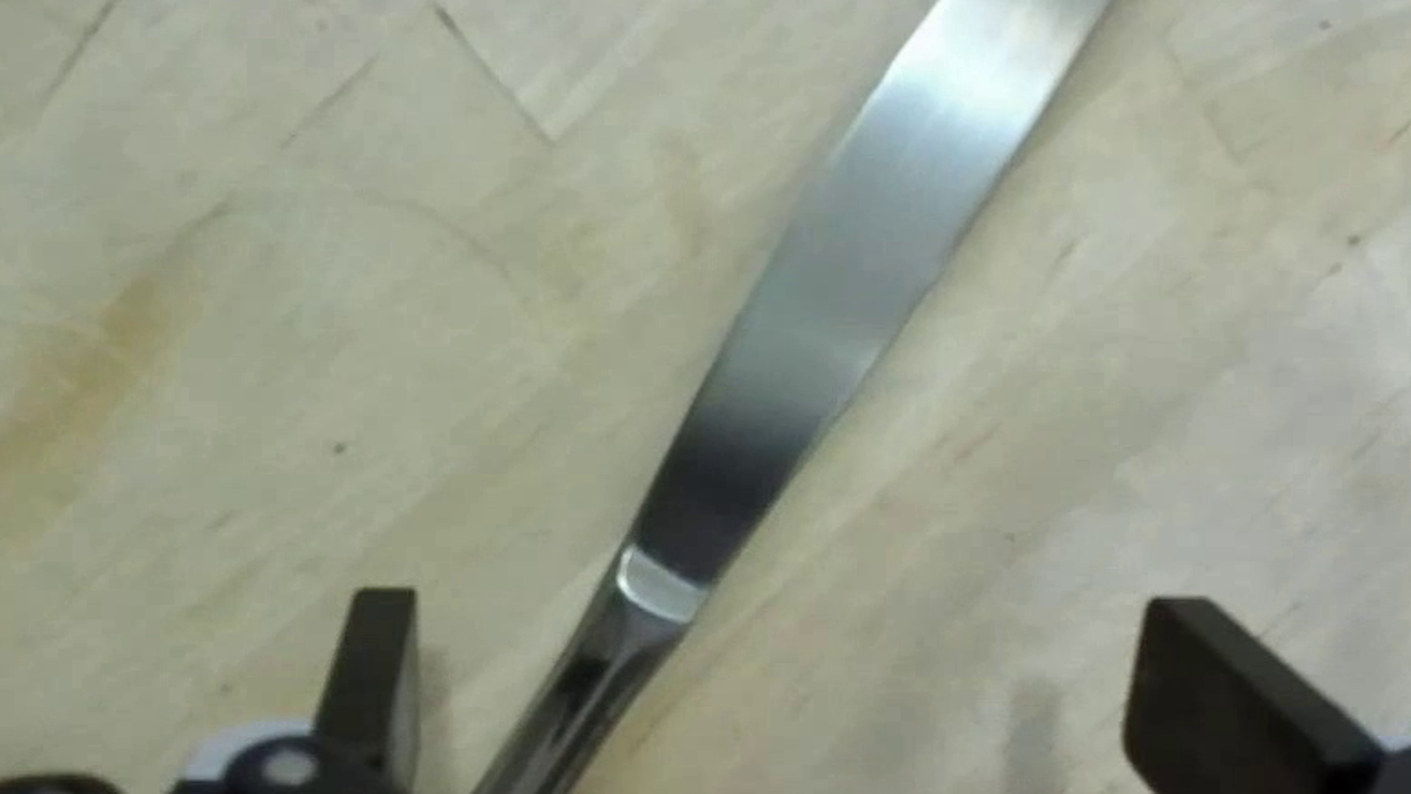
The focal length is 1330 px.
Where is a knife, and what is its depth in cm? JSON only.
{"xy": [981, 64], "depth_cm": 18.3}
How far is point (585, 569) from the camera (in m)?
0.192
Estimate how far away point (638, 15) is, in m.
0.175
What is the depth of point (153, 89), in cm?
16.7
